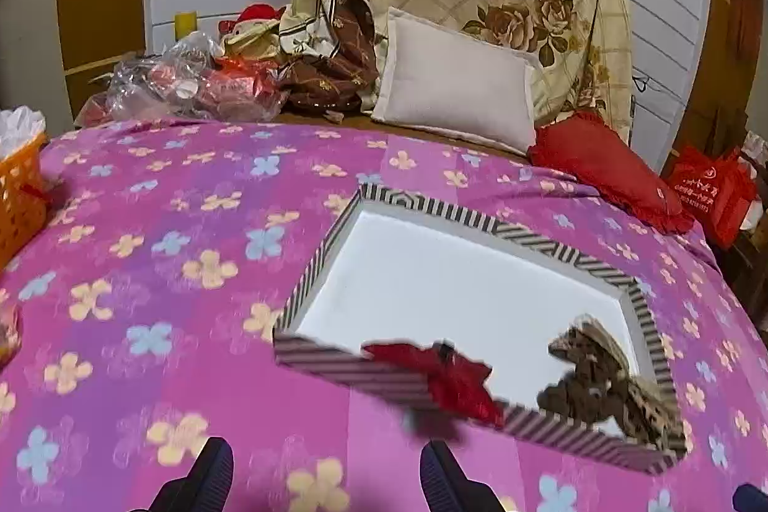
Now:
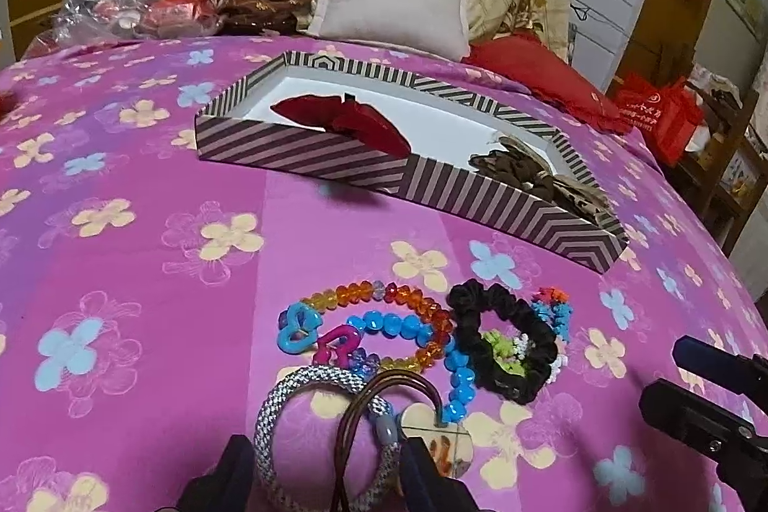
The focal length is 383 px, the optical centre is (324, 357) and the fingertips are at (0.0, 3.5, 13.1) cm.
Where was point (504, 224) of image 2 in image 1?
[575, 450]
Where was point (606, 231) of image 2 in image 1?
[669, 450]
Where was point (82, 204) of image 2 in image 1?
[154, 410]
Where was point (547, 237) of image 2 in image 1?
[612, 457]
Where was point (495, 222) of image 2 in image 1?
[567, 448]
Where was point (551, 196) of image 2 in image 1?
[624, 405]
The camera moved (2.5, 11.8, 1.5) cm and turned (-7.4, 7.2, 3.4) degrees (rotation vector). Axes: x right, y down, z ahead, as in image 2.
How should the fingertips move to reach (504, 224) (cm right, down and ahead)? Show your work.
In image 1: (575, 450)
Lens distortion: too large to triangulate
Estimated depth ≈ 23.5 cm
Right of the camera ≈ 12.5 cm
Down from the camera ≈ -9.3 cm
From the fingertips = (right, down, depth) - fingertips = (12.5, -9.3, 23.5) - (0.0, 3.5, 13.1) = (12.5, -12.8, 10.4) cm
If I closed now, would that point be between the fingertips? no
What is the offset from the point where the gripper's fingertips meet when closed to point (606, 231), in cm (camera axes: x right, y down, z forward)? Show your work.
In image 1: (669, 450)
Lens distortion: too large to triangulate
Estimated depth ≈ 20.9 cm
Right of the camera ≈ 20.3 cm
Down from the camera ≈ -9.0 cm
From the fingertips = (right, down, depth) - fingertips = (20.3, -9.0, 20.9) - (0.0, 3.5, 13.1) = (20.3, -12.5, 7.8) cm
If I closed now, would that point be between the fingertips? no
